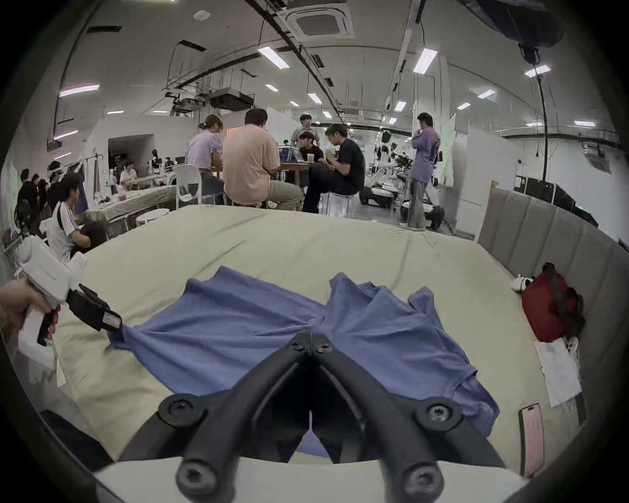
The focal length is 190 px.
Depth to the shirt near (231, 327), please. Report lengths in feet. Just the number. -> 1.0
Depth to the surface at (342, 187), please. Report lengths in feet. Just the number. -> 6.0
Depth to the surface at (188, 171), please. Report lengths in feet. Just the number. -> 4.5
